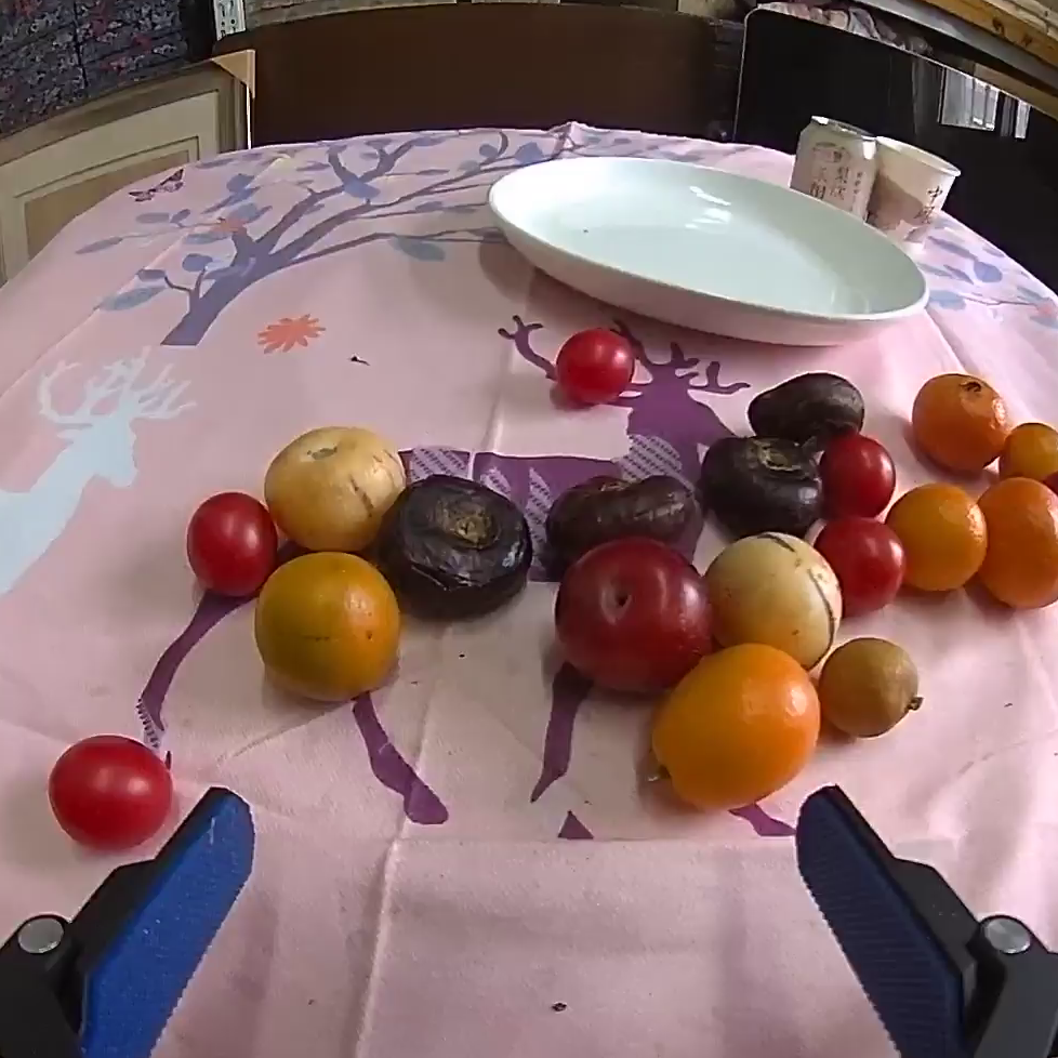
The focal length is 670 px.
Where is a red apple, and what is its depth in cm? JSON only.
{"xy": [631, 608], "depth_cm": 15.3}
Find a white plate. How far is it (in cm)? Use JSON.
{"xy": [697, 247], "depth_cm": 35.2}
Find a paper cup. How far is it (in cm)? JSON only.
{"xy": [913, 179], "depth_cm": 36.2}
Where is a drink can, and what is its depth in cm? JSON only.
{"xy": [835, 154], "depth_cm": 36.5}
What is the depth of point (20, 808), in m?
0.141
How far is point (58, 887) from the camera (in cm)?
13.0
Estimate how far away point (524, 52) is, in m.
0.853
